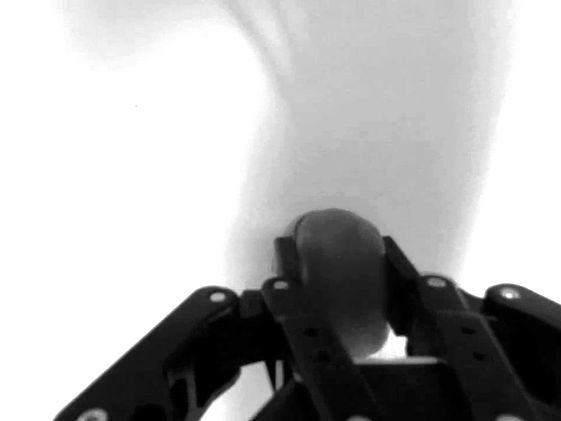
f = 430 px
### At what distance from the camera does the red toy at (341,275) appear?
Around 153 millimetres.

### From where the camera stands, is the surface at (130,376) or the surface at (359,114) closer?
The surface at (130,376).

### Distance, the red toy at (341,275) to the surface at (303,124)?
Around 75 millimetres.

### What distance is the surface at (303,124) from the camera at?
Around 194 millimetres.

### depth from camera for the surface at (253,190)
Around 193 millimetres.

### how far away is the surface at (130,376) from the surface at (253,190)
Around 116 millimetres.

